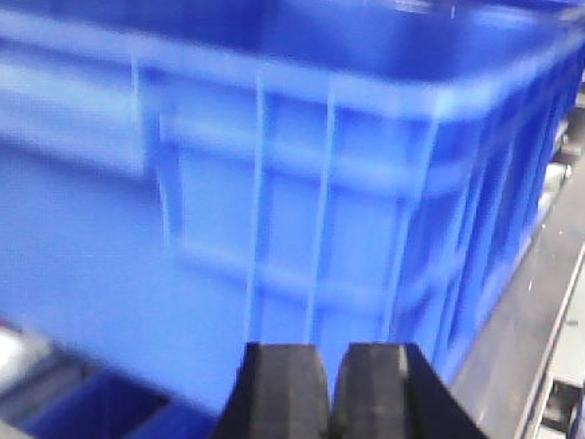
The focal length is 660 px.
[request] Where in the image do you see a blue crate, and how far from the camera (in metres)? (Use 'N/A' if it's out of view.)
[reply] (x=239, y=180), 0.243 metres
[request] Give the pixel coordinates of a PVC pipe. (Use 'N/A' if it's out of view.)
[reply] N/A
